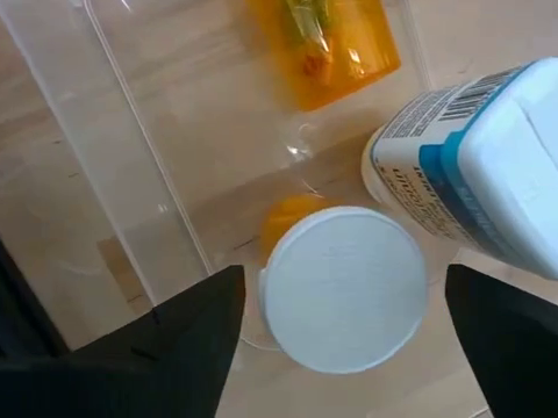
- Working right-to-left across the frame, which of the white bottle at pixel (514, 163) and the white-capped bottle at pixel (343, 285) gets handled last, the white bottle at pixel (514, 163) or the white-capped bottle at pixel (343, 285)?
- the white-capped bottle
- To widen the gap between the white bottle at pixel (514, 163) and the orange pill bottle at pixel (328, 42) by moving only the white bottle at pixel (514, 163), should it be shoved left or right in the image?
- right
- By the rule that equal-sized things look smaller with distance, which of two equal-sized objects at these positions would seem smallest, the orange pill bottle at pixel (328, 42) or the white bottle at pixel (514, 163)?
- the orange pill bottle
